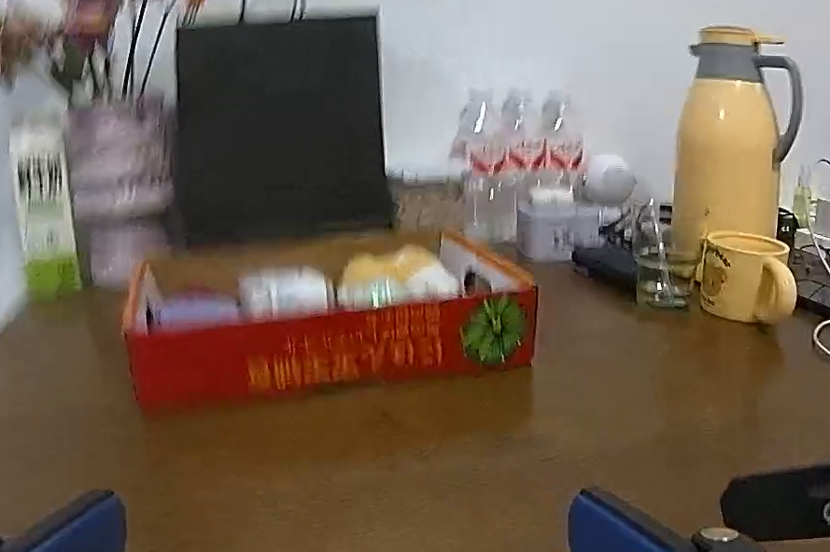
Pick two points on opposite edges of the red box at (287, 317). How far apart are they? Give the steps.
Actual size ≈ 32.3 cm
Edges: (124, 335), (537, 291)
Size in pixels = √((537 - 124)² + (335 - 291)²) = 415 px
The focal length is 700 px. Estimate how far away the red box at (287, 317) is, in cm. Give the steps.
Depth = focal length · actual size / size in pixels = 700 · 32.3 / 415 = 54.5 cm
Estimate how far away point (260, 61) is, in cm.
79.8
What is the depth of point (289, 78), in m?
0.808
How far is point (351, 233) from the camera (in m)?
0.880
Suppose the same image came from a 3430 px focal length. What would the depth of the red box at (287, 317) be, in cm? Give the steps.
Depth = focal length · actual size / size in pixels = 3430 · 32.3 / 415 = 267.0 cm
